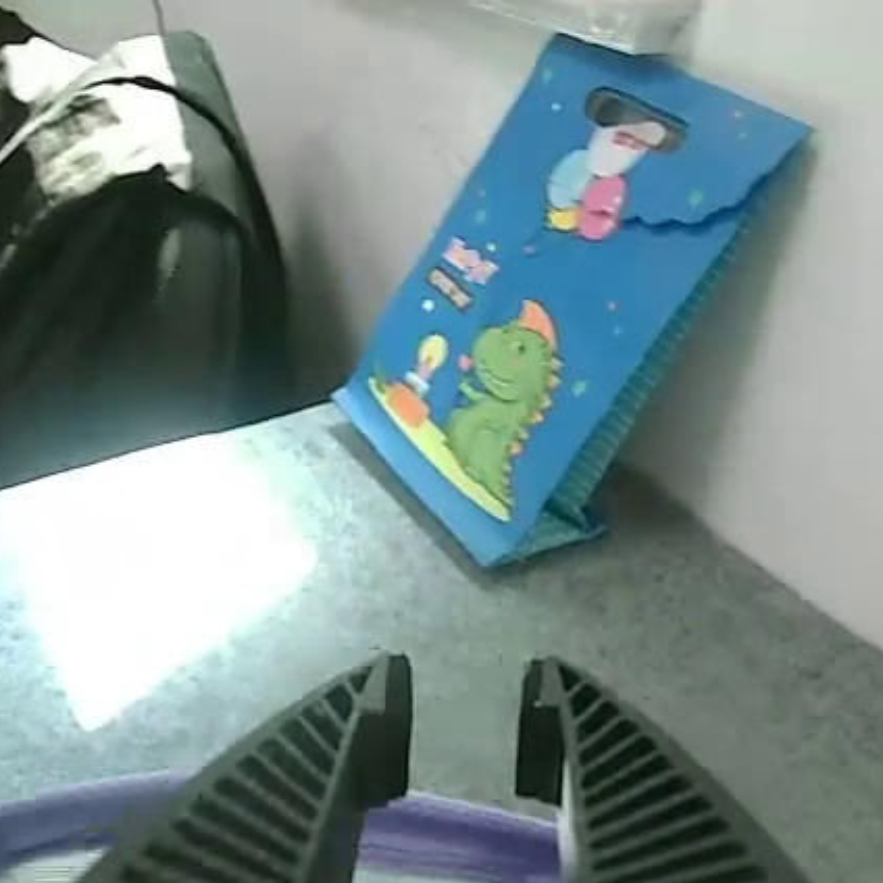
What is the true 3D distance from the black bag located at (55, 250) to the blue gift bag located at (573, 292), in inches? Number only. 16.2
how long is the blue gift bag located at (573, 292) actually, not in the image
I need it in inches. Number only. 10.6
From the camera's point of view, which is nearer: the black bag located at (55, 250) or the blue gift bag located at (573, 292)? blue gift bag
